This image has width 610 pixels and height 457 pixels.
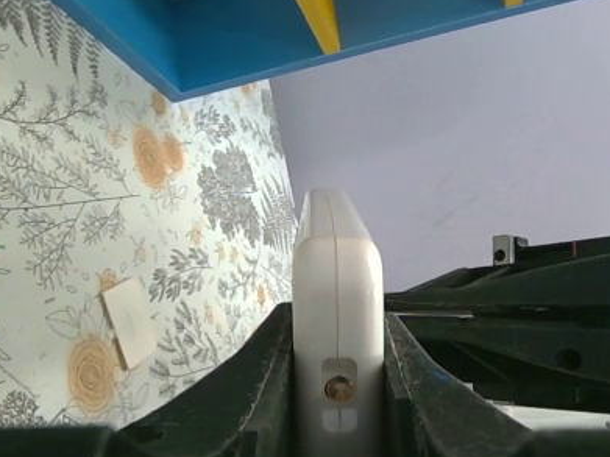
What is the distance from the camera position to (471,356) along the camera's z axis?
23.9 cm

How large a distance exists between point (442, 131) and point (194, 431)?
77.0 cm

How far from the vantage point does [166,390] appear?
40.1cm

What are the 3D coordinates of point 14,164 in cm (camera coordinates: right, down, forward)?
(-14.1, -3.1, 30.8)

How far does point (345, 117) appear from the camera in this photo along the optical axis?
2.735 ft

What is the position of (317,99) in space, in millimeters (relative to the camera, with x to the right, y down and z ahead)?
(18, -176, 841)

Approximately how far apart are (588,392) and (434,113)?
61.1 centimetres

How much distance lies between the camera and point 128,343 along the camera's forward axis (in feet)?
1.206

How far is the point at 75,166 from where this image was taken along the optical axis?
1.170 ft

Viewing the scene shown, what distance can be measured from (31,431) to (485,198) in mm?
803

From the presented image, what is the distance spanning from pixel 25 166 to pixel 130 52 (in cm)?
14.3

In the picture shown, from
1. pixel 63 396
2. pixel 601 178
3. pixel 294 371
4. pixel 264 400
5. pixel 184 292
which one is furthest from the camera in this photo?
pixel 601 178

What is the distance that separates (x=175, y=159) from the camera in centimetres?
48.7

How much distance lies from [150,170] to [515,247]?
0.266 meters

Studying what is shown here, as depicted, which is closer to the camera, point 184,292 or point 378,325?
point 378,325

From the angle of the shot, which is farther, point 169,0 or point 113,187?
point 169,0

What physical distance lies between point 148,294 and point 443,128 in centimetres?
52.1

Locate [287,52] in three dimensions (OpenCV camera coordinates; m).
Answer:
(-0.012, -0.133, 0.468)

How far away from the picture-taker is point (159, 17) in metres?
0.478

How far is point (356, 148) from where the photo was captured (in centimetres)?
83.2

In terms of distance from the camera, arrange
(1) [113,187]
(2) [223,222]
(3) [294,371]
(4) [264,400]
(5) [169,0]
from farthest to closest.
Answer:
(2) [223,222], (5) [169,0], (1) [113,187], (3) [294,371], (4) [264,400]

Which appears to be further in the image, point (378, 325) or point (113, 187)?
point (113, 187)

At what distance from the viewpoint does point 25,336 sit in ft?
0.952
